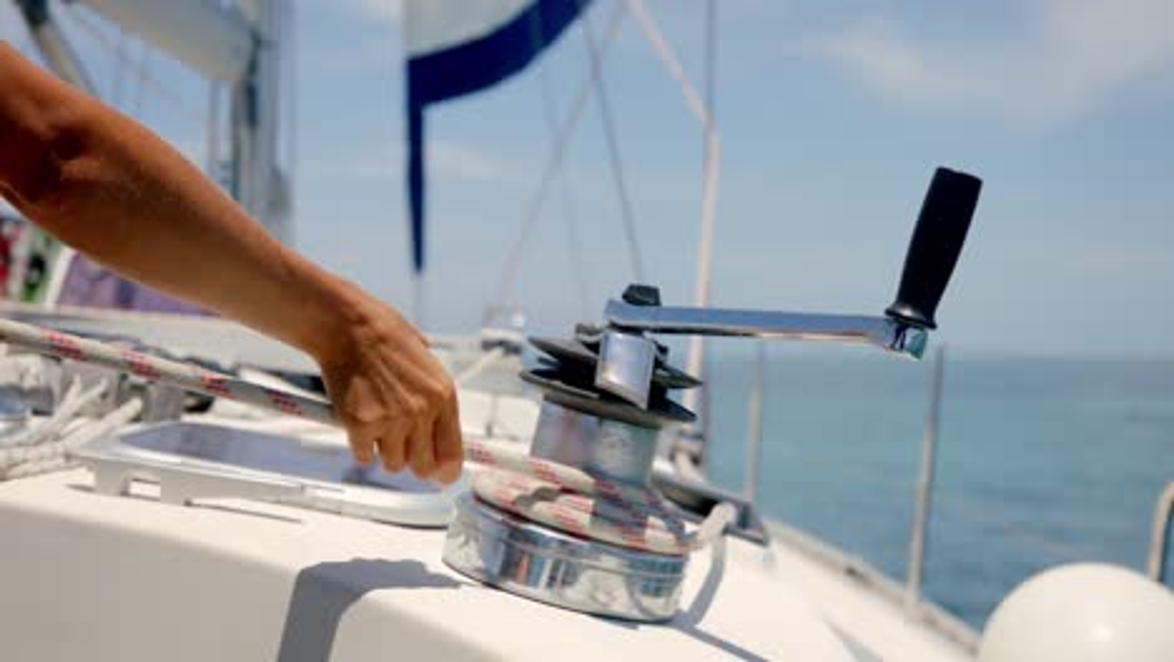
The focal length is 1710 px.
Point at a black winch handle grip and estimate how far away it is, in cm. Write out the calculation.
Location: (934, 246)
Edge pixels: (909, 322), (962, 174)
Apparent size = sqrt((962 - 909)^2 + (322 - 174)^2) = 157 px
Physical size ≈ 11.3 cm
Distance from the camera = focal length * physical size / apparent size = 1710 * 11.3 / 157 = 123.1 cm
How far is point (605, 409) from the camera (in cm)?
136.4
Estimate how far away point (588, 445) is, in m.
1.378
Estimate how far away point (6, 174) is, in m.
1.098
